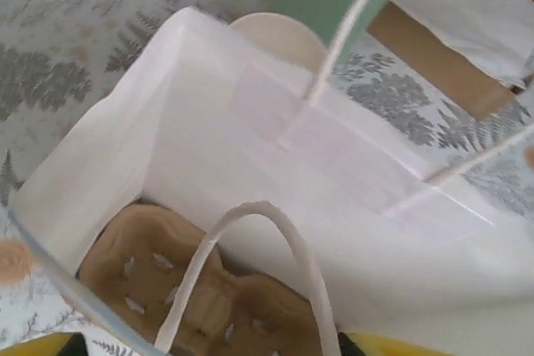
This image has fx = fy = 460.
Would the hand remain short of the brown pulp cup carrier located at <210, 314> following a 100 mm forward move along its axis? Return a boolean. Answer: True
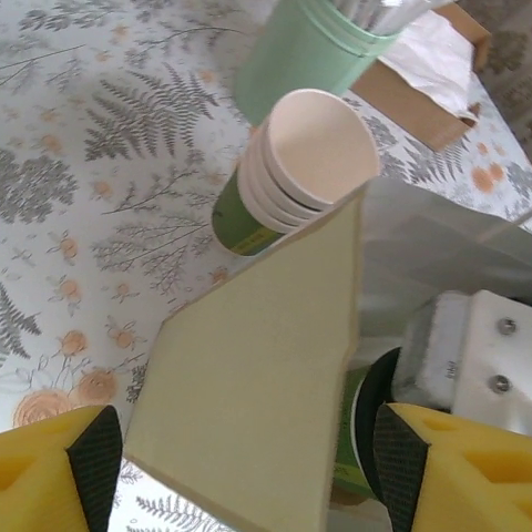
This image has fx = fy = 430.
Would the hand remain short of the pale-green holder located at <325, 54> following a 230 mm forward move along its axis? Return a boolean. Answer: True
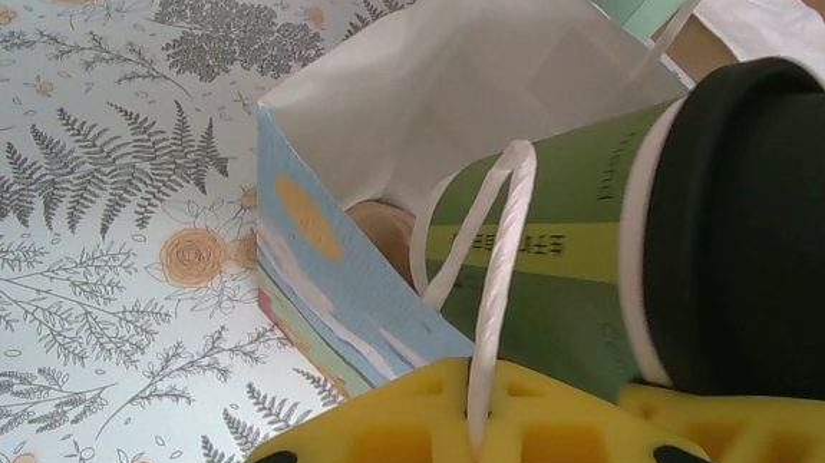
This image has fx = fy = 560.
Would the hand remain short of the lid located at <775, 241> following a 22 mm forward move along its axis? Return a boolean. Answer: False
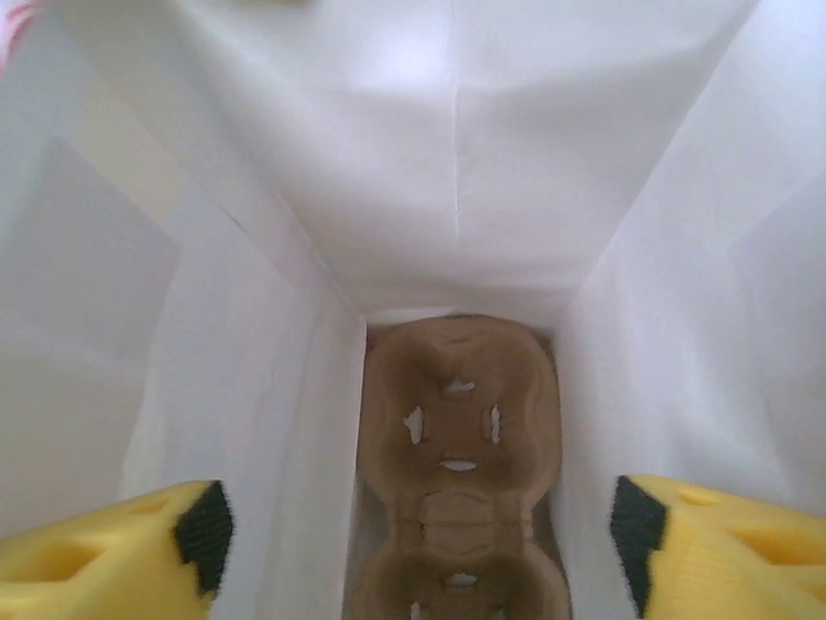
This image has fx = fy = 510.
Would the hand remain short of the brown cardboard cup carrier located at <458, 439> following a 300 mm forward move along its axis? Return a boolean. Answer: False
